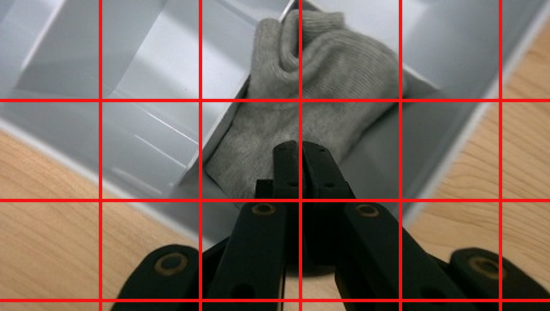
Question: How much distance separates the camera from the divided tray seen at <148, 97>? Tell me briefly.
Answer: Close to 14.5 centimeters.

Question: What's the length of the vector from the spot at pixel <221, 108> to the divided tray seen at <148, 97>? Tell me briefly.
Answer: roughly 3.7 centimeters

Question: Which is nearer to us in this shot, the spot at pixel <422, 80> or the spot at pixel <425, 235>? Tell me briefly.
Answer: The spot at pixel <422, 80>, it seems.

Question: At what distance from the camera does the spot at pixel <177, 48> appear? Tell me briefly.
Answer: Close to 14.4 centimeters.

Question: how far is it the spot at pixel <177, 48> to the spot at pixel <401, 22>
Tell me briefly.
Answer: I get 11.8 centimeters.

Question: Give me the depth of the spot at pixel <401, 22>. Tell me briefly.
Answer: I'd say 14.8 centimeters.

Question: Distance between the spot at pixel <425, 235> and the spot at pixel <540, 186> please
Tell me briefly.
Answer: ~7.4 centimeters

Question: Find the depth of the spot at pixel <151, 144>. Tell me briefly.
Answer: Maybe 13.6 centimeters.

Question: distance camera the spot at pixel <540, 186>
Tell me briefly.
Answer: Approximately 16.3 centimeters.

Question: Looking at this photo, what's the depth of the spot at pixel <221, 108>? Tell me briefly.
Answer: Roughly 14.7 centimeters.

